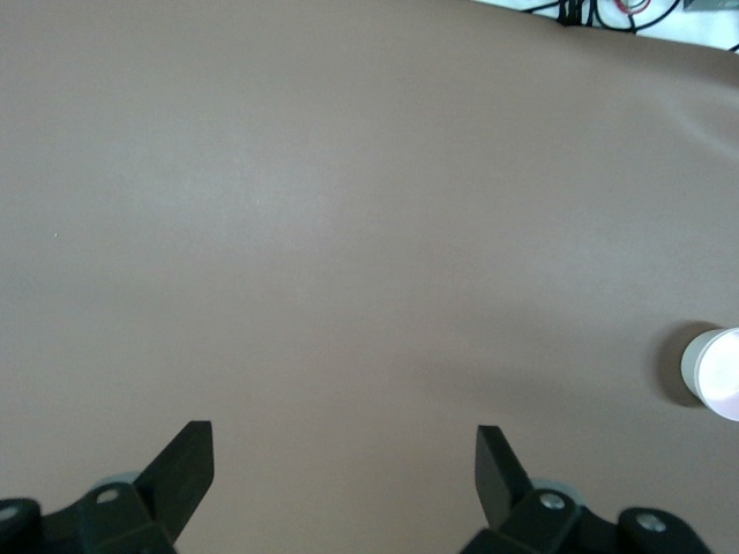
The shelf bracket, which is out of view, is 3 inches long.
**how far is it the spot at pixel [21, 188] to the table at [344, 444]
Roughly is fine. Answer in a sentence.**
It comes to 58 cm.

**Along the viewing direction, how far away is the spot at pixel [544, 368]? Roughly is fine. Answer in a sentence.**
Its depth is about 61 cm.

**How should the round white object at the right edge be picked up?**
Grip it gently by its sides so that it doesn't get crushed or tipped over.

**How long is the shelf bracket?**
The shelf bracket is 3 inches long.

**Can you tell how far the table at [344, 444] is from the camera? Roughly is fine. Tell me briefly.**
Depth: 63 cm.

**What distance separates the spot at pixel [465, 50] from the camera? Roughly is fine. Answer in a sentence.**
The spot at pixel [465, 50] sits about 59 cm away.

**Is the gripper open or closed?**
The gripper is open, with its two black fingers set wide apart.

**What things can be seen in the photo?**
Gripper fingers, a white cup-like object, cables, a plain beige surface

